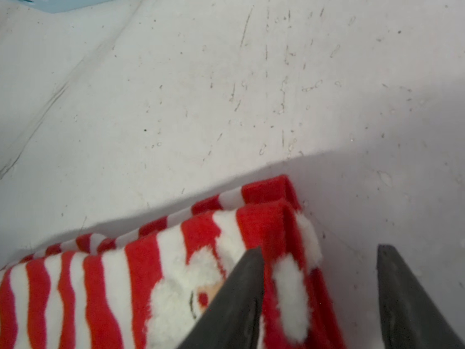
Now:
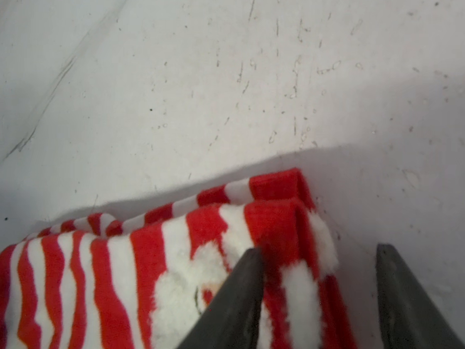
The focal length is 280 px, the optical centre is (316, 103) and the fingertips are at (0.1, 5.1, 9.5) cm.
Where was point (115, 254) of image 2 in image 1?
[109, 268]
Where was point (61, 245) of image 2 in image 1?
[47, 267]
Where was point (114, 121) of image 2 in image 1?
[106, 142]
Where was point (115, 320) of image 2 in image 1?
[107, 335]
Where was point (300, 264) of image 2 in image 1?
[287, 257]
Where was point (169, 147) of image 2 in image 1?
[162, 164]
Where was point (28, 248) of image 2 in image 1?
[10, 275]
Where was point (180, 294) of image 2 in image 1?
[176, 300]
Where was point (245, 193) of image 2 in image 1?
[238, 199]
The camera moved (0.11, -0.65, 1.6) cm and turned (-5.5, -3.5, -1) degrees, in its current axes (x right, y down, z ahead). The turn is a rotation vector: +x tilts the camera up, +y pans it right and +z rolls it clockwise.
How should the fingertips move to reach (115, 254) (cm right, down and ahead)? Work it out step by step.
Match in image 1: (109, 268)
Lens distortion: small
Without the rotation = (109, 268) rotated by (5.5, 3.5, 1) degrees = (141, 225)
Disparity in y = 225 - 254 = -29 px
Pixels from centre = 225 - 103 = 122 px
Depth = (focal length * move down - pixels from centre * move ahead) / disparity = (280 * (-0.65) - 122 * 1.6) / (-29) = (-182 - 195.2) / (-29) = -377.2 / (-29) = 13.0 cm
Right of the camera ~ -9.4 cm
Down from the camera ~ 6.6 cm
Offset = (right, down, depth) - fingertips = (-9.4, 6.6, 13.0) - (0.1, 5.1, 9.5) = (-9.5, 1.5, 3.5) cm
Is that point where the fingertips would close? no
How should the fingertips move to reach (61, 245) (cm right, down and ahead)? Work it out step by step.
Match in image 1: (47, 267)
Lens distortion: small
Without the rotation = (47, 267) rotated by (5.5, 3.5, 1) degrees = (87, 221)
Disparity in x = 87 - 61 = 26 px
Pixels from centre = 87 - 316 = -229 px
Depth = (focal length * move right - pixels from centre * move ahead) / disparity = (280 * 0.11 - (-229) * 1.6) / 26 = (30.8 - (-366.4)) / 26 = 397.2 / 26 = 15.3 cm
Right of the camera ~ -14.0 cm
Down from the camera ~ 7.3 cm
Offset = (right, down, depth) - fingertips = (-14.0, 7.3, 15.3) - (0.1, 5.1, 9.5) = (-14.1, 2.2, 5.8) cm
Is that point where the fingertips would close? no
